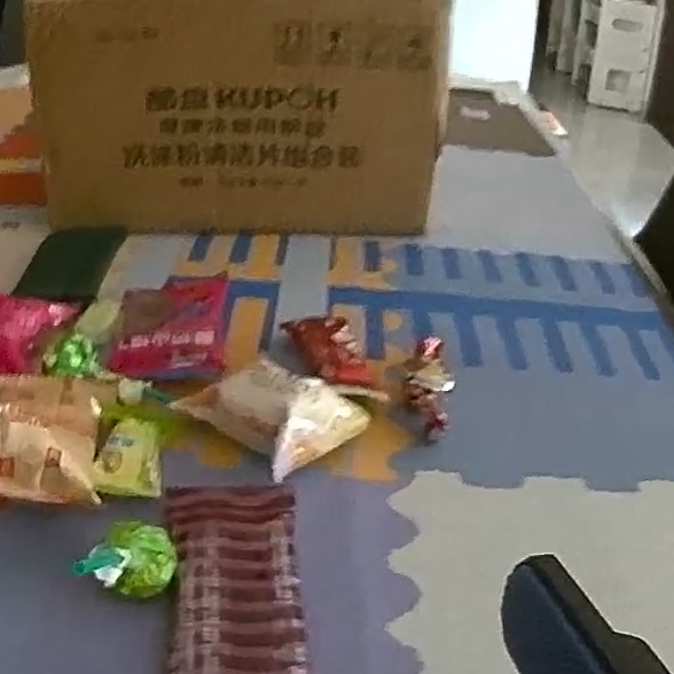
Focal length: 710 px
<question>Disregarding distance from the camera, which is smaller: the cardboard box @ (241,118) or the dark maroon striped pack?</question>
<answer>The dark maroon striped pack</answer>
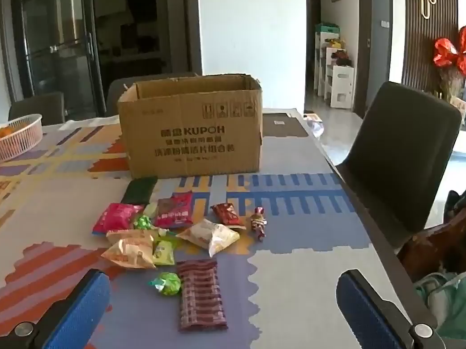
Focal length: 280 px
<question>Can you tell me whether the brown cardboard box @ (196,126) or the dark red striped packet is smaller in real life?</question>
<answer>The dark red striped packet</answer>
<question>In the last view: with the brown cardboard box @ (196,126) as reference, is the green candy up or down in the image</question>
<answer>Down</answer>
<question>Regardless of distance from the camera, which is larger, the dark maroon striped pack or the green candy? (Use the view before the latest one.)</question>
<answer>The dark maroon striped pack</answer>
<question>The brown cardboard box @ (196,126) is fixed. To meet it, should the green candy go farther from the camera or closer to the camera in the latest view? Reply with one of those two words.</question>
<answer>Farther</answer>
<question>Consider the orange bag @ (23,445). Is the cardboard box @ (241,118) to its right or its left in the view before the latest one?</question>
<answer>Right</answer>
